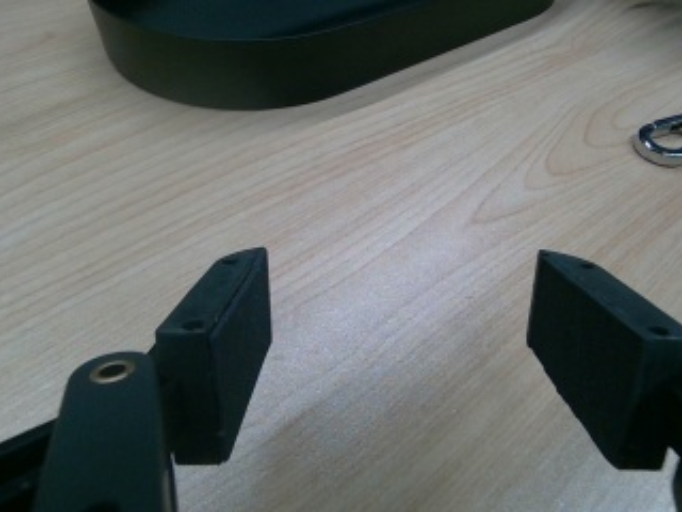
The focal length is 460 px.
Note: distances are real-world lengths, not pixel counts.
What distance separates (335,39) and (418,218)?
0.09 m

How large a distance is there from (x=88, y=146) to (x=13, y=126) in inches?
1.39

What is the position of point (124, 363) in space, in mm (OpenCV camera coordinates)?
(-31, 16, 68)

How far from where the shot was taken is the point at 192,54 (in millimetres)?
187

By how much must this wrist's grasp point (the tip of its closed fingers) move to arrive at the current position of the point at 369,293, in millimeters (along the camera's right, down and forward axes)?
(-4, 4, 32)

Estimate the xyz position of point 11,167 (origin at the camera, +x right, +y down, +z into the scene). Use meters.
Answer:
(-0.124, -0.033, 0.177)

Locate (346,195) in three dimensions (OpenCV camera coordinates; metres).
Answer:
(0.002, -0.023, 0.172)

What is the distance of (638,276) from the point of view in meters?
0.15

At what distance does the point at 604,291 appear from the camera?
7.7 centimetres

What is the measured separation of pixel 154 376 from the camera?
0.07m

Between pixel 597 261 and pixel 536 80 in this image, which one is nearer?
pixel 597 261

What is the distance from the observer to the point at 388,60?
0.22m

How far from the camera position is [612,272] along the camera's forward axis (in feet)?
0.50

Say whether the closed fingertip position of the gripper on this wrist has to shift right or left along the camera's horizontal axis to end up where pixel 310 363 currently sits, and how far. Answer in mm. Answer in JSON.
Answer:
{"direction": "left", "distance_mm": 22}

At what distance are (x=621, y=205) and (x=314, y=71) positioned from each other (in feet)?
0.45

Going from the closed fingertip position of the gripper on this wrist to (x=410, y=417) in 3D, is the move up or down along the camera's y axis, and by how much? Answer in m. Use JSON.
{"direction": "down", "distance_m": 0.035}

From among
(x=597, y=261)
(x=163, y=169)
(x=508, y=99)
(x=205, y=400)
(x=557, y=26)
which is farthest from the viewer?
(x=557, y=26)

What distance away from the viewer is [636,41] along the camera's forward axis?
258 mm

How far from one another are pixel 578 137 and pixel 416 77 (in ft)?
0.26

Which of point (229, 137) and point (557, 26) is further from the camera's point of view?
point (557, 26)

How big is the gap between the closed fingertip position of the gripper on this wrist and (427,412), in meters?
0.04

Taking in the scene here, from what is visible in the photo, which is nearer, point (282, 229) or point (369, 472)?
point (369, 472)

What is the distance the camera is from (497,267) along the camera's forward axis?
0.501 feet

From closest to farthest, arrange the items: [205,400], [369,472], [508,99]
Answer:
[205,400] < [369,472] < [508,99]

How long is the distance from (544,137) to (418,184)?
6.7 centimetres

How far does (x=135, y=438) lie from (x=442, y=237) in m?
0.12

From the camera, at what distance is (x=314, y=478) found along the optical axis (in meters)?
0.11
